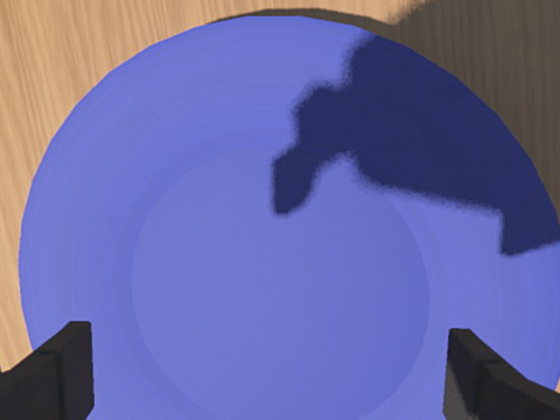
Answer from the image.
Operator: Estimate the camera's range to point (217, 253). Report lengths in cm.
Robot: approx. 24.4 centimetres
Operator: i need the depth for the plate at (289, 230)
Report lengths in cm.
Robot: approx. 23.5 centimetres
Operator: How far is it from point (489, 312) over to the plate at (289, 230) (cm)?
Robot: approx. 9.4 centimetres
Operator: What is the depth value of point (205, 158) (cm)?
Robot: approx. 23.5 centimetres
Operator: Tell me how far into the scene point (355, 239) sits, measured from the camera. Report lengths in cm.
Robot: approx. 23.0 centimetres
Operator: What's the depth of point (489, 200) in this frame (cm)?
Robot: approx. 20.7 centimetres
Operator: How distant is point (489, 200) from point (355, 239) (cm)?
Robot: approx. 5.9 centimetres
